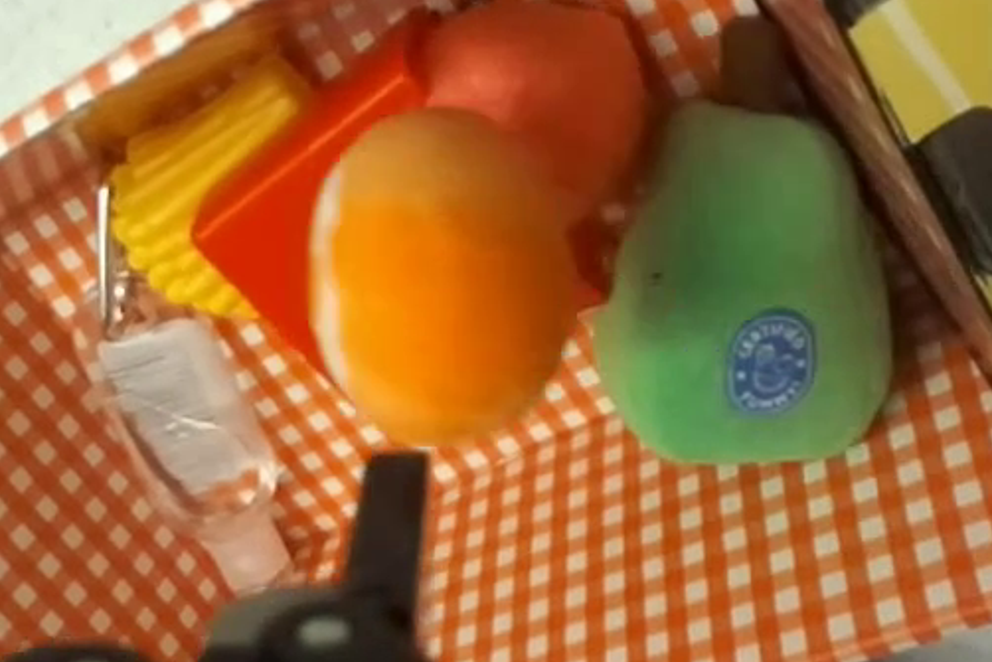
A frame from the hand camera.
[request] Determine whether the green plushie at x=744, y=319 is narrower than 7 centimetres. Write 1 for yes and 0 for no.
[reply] 1
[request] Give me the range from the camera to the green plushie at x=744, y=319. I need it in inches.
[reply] approx. 11.7 inches
